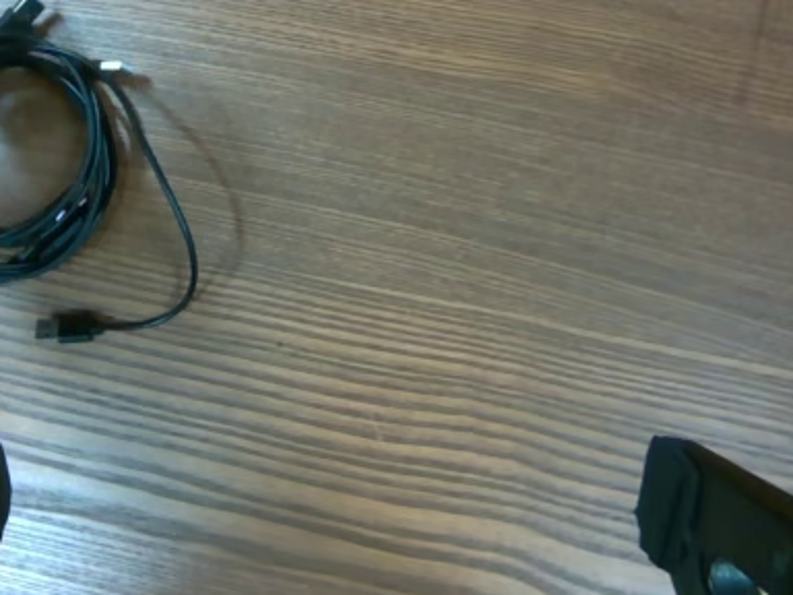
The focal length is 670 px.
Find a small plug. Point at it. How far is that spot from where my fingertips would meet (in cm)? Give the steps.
Where the fingertips would meet: at (332, 469), depth ≈ 9.5 cm
Small plug: at (73, 327), depth ≈ 35.5 cm
Ahead = object depth - fingertip depth = 35.5 - 9.5 = 26.0 cm
Right of the fingertips ≈ -13.8 cm
Down from the fingertips ≈ 2.0 cm
Straight-line distance = √(ahead² + right² + down²) = √(26.0² + (-13.8)² + 2.0²) = 29.5 cm
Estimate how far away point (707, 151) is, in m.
0.341
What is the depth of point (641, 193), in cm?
34.2
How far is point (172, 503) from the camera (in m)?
0.346
